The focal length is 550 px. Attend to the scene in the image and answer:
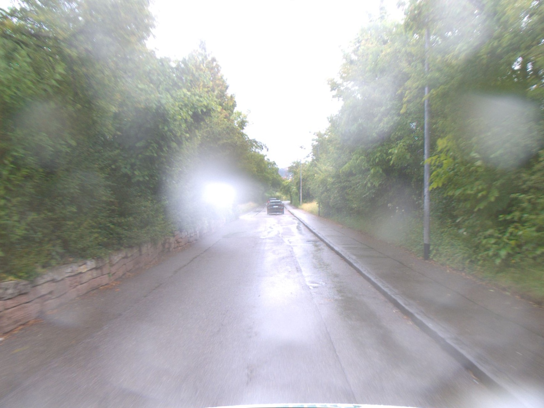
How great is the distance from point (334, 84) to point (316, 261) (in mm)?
6247

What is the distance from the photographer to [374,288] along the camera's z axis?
32.2ft

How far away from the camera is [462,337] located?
5.73 metres

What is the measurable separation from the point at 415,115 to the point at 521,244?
19.5ft

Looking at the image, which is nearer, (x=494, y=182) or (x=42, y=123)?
(x=42, y=123)

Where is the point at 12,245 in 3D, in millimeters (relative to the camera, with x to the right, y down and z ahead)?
(-3259, 502, 7021)

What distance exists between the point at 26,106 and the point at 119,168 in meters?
4.82

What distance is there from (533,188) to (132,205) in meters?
7.73

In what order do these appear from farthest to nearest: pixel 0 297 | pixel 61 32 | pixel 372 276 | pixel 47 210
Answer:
1. pixel 372 276
2. pixel 47 210
3. pixel 61 32
4. pixel 0 297

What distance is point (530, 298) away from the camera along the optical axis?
24.6ft

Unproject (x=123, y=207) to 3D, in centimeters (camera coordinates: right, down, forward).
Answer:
(-302, 6, 1127)

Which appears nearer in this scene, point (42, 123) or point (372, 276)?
point (42, 123)

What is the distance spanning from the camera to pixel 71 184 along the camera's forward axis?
28.5ft

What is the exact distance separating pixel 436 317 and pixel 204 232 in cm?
1584

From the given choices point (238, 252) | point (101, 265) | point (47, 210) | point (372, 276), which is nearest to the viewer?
point (47, 210)

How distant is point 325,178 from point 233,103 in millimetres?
9544

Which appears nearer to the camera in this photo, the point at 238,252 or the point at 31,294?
the point at 31,294

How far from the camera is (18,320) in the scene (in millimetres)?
6692

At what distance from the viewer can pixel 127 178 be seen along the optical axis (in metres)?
12.6

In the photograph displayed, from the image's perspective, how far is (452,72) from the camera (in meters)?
9.61

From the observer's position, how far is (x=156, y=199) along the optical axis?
13.6 meters

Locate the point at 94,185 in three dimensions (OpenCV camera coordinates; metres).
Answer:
(-3.30, -0.33, 10.31)

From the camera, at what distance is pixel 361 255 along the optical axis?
14298 mm
